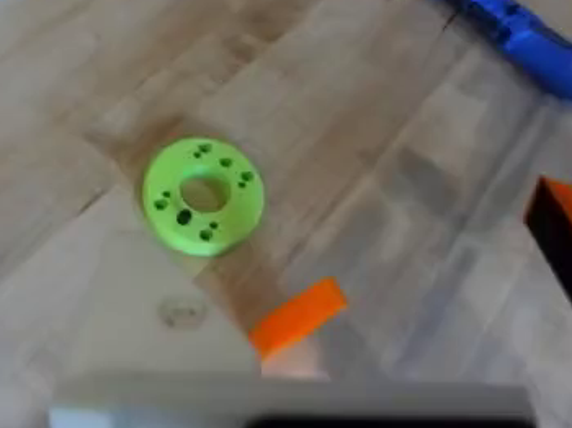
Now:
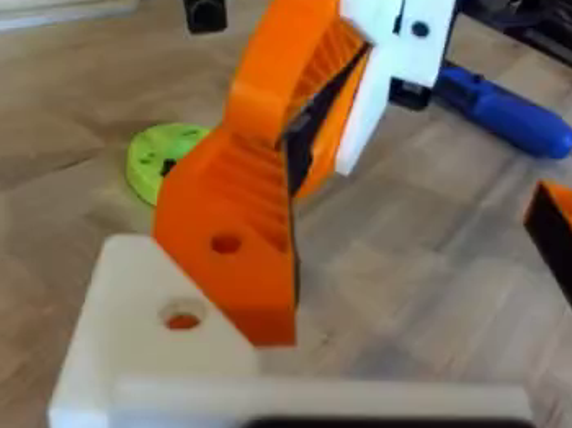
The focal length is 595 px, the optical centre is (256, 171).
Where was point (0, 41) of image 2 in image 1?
out of view
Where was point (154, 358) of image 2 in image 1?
on the gripper
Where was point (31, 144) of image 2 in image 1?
[47, 181]
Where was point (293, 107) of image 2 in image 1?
out of view
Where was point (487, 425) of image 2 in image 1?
on the gripper
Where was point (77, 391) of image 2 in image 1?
on the gripper
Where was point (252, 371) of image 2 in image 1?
on the gripper
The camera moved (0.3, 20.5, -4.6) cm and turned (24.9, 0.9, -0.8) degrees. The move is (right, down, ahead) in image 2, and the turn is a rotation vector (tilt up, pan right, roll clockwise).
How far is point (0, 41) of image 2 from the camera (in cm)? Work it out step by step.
Match in image 1: out of view, so can't triangulate
Estimated depth ≈ 53.2 cm
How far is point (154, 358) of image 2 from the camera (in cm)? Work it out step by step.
Match in image 1: it moves with the camera, so can't triangulate
Estimated depth ≈ 9.7 cm
